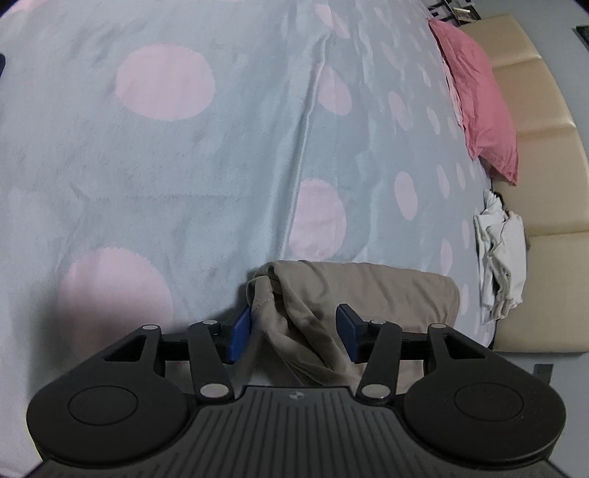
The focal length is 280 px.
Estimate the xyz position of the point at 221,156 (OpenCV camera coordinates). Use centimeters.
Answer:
(-5.1, -5.9, 16.9)

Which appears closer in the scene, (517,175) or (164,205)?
(164,205)

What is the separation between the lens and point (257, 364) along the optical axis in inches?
6.49

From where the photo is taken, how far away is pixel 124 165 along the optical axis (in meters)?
0.127

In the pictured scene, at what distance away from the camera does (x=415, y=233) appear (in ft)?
1.153

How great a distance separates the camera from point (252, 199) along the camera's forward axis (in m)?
0.184

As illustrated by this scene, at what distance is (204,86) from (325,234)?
0.153m

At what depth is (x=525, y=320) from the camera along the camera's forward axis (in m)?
0.755

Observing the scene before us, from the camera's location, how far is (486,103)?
687 mm

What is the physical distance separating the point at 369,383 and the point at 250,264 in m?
0.131

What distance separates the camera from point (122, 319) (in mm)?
123

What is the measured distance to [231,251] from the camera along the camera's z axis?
171 mm

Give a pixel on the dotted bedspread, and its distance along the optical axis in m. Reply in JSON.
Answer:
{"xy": [220, 166], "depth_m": 0.168}

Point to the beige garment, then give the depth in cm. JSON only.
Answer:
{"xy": [372, 291], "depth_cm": 22.9}

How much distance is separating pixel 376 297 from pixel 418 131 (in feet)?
1.110

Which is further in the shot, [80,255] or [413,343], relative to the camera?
[80,255]

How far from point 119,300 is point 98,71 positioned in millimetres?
142

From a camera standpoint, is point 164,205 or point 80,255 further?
point 164,205

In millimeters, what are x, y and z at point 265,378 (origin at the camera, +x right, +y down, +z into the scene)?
(-22, 90, 167)
